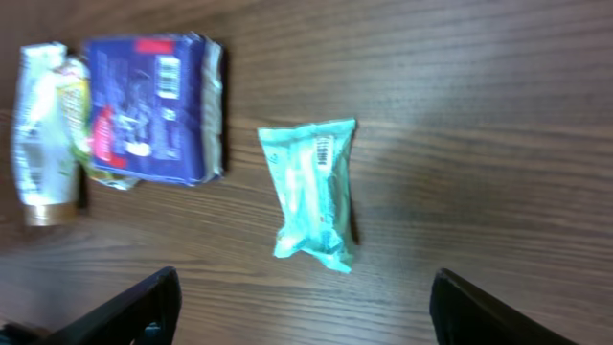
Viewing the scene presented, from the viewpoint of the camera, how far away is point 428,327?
0.914 ft

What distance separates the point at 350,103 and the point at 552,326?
0.241 m

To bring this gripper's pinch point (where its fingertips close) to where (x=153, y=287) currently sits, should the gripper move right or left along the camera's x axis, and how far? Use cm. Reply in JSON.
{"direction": "left", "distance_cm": 3.9}

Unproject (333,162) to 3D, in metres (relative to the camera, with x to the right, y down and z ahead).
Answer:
(0.025, -0.007, 0.257)

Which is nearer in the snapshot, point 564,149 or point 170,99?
point 564,149

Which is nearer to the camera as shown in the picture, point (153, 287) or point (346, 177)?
point (153, 287)

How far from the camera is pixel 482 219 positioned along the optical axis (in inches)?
9.76

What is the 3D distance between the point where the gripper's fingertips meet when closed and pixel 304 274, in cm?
23.0

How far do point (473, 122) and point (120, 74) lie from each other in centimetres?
30.0

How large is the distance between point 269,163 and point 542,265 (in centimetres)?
23.5

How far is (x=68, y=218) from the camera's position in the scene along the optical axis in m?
0.383

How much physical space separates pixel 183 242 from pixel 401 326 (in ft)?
0.823

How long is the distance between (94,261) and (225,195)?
0.248 m

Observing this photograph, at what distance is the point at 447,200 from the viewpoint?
25.4 centimetres

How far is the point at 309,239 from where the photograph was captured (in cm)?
27.2

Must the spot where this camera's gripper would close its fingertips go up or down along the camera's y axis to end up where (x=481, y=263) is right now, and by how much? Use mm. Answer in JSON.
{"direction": "down", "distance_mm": 41}

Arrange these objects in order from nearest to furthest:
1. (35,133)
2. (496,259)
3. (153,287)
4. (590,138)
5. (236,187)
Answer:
1. (153,287)
2. (590,138)
3. (496,259)
4. (236,187)
5. (35,133)

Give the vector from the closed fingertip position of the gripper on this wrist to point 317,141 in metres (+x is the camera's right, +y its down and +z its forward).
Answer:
(0.012, -0.060, 0.167)

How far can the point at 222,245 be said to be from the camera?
342 mm

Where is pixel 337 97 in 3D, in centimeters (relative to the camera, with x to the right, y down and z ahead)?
(2.9, -6.4, 27.0)

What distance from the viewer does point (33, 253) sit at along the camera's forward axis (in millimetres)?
472

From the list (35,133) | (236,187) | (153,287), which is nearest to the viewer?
(153,287)

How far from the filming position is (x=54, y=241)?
44.8 centimetres

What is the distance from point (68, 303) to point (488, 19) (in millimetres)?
626

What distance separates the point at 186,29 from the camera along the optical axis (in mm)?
310

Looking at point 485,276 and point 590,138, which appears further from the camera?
point 485,276

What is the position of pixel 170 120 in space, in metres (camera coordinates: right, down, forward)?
(-0.114, -0.044, 0.265)
